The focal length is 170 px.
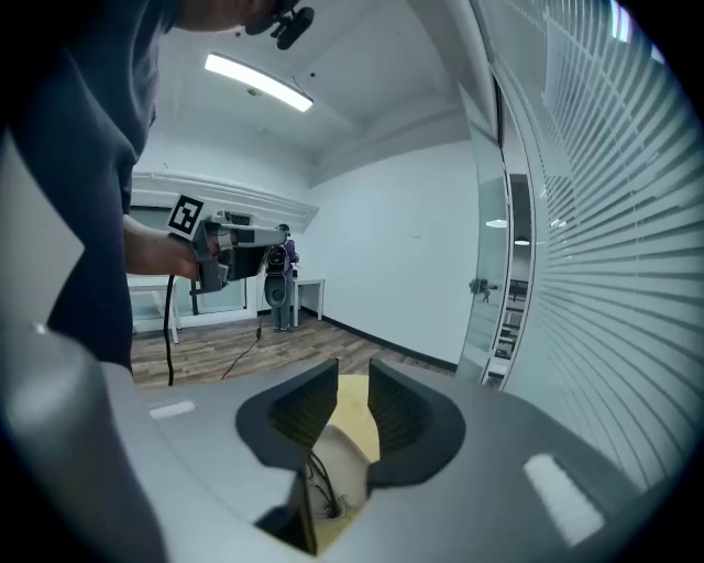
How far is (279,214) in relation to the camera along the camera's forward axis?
2717mm

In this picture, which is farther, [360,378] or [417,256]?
[417,256]

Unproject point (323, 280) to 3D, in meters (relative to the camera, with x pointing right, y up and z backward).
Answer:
(-0.463, -0.046, -2.712)

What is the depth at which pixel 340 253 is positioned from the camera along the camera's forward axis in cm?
246.4

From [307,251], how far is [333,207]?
0.967 metres

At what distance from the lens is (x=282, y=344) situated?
1.883m

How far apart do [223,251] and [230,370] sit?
5.523ft

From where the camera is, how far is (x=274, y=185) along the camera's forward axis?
248.1 centimetres

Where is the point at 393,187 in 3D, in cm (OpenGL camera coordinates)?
(50.0, 110.3, -184.9)

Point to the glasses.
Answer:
[318, 479]

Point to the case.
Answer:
(349,453)

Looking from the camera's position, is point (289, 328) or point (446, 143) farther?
point (289, 328)

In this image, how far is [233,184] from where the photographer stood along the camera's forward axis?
1.755 m

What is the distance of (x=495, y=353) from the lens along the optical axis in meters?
1.237

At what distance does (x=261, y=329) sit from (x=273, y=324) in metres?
0.222

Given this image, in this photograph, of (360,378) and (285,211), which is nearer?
(360,378)

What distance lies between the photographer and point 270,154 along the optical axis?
7.483 ft

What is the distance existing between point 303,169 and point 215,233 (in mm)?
3331

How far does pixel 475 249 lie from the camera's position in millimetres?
1332
